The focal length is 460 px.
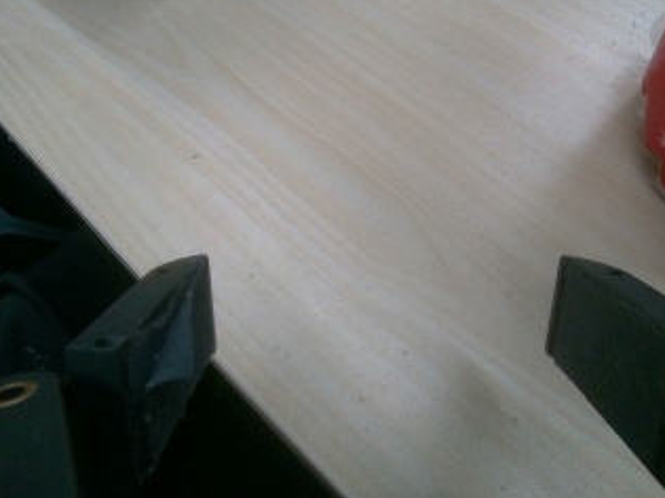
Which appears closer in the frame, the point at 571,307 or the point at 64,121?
the point at 571,307

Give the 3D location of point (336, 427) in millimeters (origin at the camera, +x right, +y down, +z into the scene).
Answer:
(1, 45, 117)

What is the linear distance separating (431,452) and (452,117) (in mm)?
117

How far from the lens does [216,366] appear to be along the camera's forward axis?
124 mm

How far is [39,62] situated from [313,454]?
0.175 m

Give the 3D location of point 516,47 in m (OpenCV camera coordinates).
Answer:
(0.078, -0.086, 0.193)

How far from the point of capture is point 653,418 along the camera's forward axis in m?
0.068

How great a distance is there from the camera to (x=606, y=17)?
0.206 meters

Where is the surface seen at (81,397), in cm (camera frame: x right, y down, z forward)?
(-3.5, 2.0, 6.3)

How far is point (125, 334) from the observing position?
65 millimetres

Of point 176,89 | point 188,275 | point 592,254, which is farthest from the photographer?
point 176,89

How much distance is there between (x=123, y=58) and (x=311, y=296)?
0.125 m

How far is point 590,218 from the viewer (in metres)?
0.151

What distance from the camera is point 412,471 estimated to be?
0.112 meters

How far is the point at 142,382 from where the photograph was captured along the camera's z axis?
67 mm

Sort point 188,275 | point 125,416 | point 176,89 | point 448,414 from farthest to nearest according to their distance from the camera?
point 176,89 > point 448,414 > point 188,275 > point 125,416

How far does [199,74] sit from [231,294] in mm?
93

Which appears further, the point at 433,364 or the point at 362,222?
the point at 362,222

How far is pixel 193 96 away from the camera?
0.171 meters

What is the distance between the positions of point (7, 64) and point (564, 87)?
0.711 ft

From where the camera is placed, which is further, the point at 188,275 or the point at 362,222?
the point at 362,222

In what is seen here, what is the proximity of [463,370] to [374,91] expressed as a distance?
108 mm

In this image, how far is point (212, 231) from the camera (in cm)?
14.3
